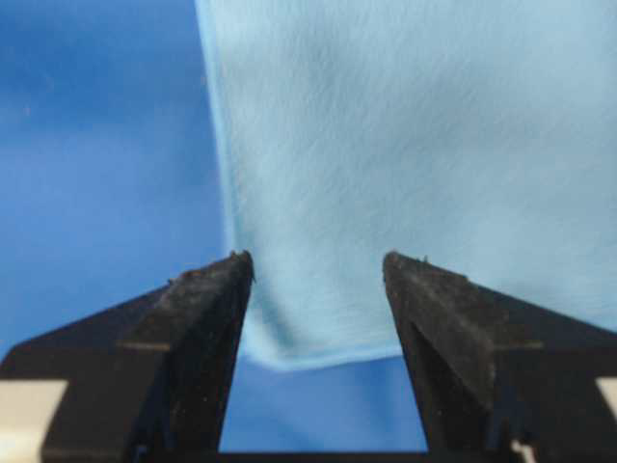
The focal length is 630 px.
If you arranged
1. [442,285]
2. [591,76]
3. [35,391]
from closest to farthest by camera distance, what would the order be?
[35,391], [442,285], [591,76]

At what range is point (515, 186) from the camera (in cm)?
20.0

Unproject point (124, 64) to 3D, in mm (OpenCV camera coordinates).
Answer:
(-68, -67, 237)

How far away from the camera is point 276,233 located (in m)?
0.220

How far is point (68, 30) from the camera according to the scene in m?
0.243

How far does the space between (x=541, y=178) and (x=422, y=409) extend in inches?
4.18

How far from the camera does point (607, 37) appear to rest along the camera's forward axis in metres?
0.191

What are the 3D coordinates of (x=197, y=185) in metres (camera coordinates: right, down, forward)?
(-0.039, -0.020, 0.228)

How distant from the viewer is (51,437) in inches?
2.99

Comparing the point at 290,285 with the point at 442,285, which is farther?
the point at 290,285

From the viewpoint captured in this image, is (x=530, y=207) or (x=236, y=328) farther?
(x=530, y=207)

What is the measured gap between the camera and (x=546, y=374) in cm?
7.8

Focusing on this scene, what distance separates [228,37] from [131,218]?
7.5 cm

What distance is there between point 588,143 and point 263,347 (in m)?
0.126

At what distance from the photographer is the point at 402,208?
20.9 centimetres

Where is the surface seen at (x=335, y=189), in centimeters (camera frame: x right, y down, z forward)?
(1.1, -1.7, 21.4)

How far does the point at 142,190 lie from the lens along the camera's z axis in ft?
0.767

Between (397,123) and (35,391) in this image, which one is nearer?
(35,391)

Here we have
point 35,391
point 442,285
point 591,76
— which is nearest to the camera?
point 35,391

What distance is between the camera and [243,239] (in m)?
0.223

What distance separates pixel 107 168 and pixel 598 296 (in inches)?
6.99

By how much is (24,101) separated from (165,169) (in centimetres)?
6.7

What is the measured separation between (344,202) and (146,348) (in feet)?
0.446
